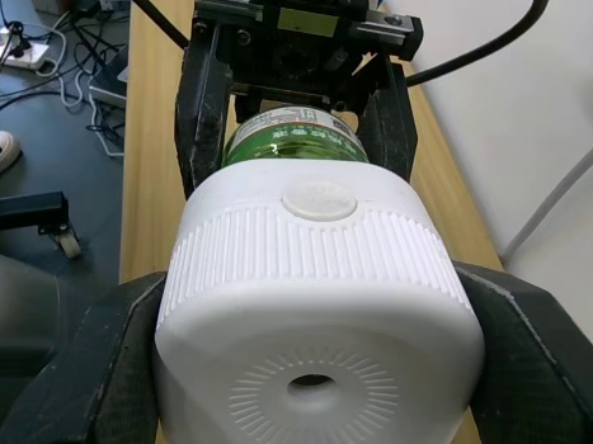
Camera distance of the surface at x=353, y=341, in centimeters? 7.3 cm
Camera distance of the surface at x=566, y=190, in centimeters? 32.9 cm
Camera distance of the surface at x=455, y=221, in centimeters? 41.0 cm
Camera distance of the surface at x=361, y=272, in centimeters? 7.2 cm
